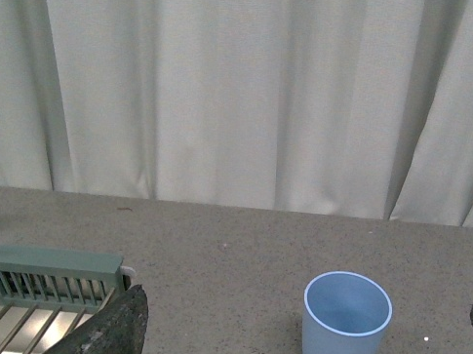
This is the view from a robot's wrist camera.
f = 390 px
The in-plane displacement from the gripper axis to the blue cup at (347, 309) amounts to 7.0 cm to the right and 19.9 cm down.
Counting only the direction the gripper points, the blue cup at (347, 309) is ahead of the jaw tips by 22.3 cm.
